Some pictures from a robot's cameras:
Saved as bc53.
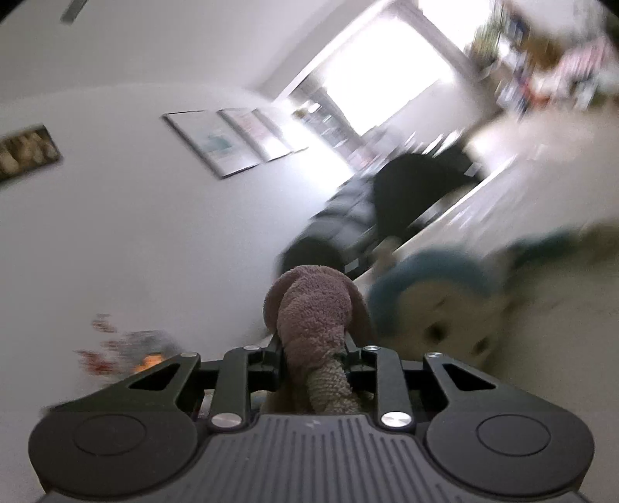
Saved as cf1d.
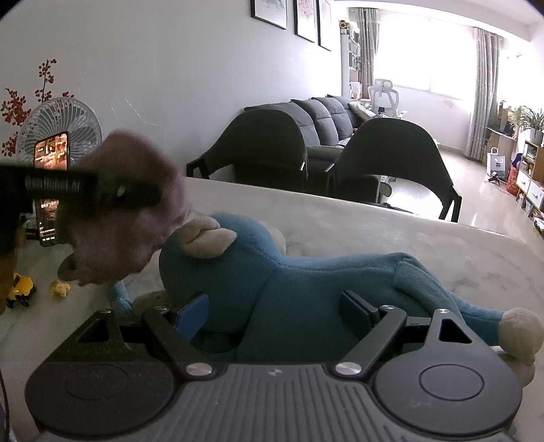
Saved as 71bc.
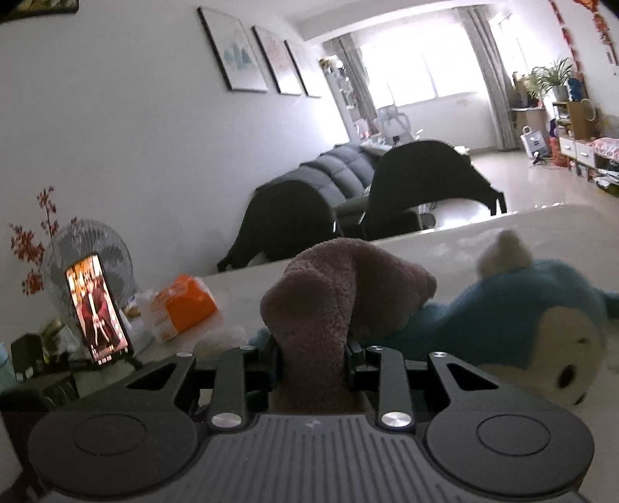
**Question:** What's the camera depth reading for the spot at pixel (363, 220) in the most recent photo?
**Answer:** Somewhere near 1.1 metres.

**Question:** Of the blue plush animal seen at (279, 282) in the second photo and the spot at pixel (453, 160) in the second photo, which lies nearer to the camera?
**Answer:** Closer: the blue plush animal seen at (279, 282) in the second photo

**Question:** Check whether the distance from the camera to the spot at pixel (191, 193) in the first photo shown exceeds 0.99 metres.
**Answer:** Yes.

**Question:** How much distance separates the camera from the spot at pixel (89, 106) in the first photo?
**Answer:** 1.2 metres or so.

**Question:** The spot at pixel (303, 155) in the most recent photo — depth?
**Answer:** About 2.2 metres.

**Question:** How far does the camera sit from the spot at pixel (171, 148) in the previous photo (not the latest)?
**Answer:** The camera is 1.0 metres from the spot at pixel (171, 148) in the previous photo (not the latest).

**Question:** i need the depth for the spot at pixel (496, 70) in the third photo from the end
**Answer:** Around 2.6 metres.

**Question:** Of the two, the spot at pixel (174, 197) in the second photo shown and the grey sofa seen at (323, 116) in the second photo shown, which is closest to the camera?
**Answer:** Pretty sure it's the spot at pixel (174, 197) in the second photo shown.

